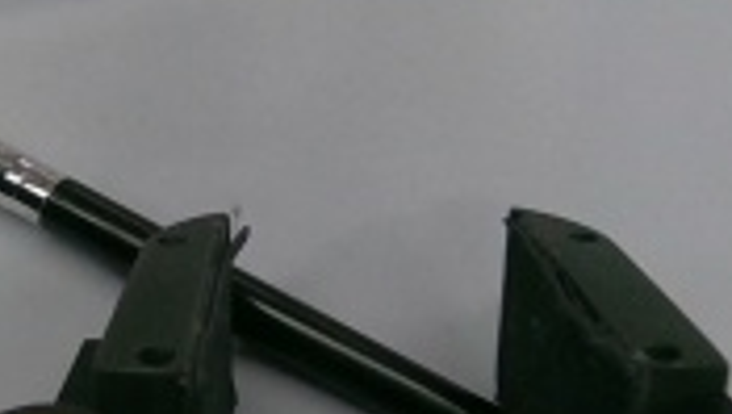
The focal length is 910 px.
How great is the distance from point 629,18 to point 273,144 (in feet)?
0.200

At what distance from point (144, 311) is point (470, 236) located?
0.058m

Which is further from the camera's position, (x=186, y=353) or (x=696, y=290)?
(x=696, y=290)

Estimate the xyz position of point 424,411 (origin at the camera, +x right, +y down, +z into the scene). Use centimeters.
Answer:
(0.7, 2.5, 11.0)

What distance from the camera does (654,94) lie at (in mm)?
140

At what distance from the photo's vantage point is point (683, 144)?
5.37 inches

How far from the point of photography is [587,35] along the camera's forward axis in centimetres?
14.5

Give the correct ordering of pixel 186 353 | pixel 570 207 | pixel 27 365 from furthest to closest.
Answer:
pixel 570 207
pixel 27 365
pixel 186 353

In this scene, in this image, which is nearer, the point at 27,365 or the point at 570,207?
the point at 27,365

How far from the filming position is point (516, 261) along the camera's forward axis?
0.305 feet

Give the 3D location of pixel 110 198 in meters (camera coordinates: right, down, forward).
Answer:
(-0.035, -0.001, 0.120)

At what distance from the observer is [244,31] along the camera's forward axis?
0.137 metres

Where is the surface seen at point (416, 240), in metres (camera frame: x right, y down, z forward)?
(0.006, 0.005, 0.123)

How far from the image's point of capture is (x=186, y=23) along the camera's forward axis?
0.449 ft

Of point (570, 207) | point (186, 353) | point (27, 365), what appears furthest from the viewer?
point (570, 207)

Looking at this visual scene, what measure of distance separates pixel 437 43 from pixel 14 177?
0.065 metres

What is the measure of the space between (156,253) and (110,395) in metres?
0.021

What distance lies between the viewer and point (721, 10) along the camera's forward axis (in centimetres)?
15.0

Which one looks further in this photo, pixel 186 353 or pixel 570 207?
pixel 570 207

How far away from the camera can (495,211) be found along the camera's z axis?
12.7 cm

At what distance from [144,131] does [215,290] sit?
0.050 m

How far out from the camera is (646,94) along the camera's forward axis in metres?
0.140
